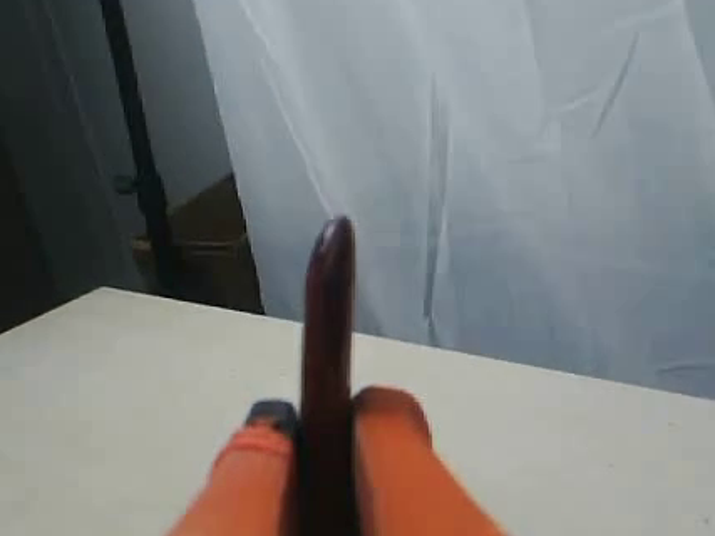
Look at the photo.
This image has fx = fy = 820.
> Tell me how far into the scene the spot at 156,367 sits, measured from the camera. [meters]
0.551 meters
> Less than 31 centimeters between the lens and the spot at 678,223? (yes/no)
no
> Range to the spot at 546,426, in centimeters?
41.1 centimeters
